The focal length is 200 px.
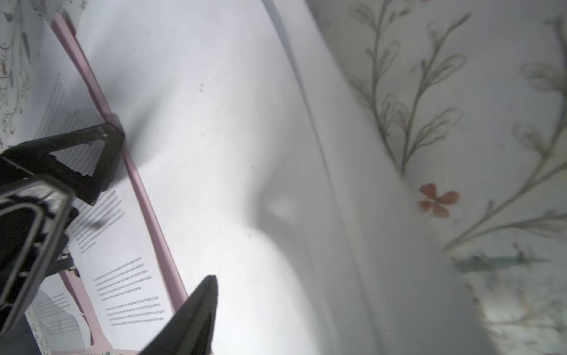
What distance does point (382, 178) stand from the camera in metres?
0.089

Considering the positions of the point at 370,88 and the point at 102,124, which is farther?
the point at 102,124

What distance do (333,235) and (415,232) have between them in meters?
0.036

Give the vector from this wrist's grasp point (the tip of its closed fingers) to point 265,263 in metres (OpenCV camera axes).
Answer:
(-0.004, 0.004, 0.033)

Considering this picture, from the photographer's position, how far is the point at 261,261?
5.07 inches

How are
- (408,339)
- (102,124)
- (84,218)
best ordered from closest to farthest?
(408,339)
(102,124)
(84,218)

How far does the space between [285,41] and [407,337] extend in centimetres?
14.6

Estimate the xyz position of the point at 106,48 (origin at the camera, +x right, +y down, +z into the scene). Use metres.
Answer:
(-0.131, -0.092, 0.156)

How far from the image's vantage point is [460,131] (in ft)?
0.243

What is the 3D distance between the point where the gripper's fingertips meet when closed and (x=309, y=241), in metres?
0.031

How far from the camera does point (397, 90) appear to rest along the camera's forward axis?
0.080 m

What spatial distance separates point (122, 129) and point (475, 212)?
0.226 meters

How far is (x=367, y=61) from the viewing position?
0.083 m

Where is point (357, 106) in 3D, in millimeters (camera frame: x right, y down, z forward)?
(37, -28, 87)

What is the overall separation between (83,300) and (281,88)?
39.9 cm

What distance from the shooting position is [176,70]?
0.415ft

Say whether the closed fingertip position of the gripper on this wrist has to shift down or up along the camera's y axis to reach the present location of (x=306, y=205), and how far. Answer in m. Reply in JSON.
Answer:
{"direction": "up", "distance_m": 0.034}

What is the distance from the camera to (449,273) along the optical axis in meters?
0.084

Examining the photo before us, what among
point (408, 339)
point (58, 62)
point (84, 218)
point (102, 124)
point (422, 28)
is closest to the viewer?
point (422, 28)

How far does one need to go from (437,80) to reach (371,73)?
23mm

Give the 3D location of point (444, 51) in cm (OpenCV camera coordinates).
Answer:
(6.2, -4.1, 7.2)

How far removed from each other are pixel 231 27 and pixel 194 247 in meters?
0.139

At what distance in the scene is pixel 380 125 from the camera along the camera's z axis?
0.279 feet

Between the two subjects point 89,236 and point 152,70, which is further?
point 89,236

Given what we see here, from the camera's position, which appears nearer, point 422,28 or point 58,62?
point 422,28

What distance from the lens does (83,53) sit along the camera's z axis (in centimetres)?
17.0

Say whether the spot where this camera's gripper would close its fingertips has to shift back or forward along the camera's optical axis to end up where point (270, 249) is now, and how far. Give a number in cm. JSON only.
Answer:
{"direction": "forward", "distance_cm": 3.0}
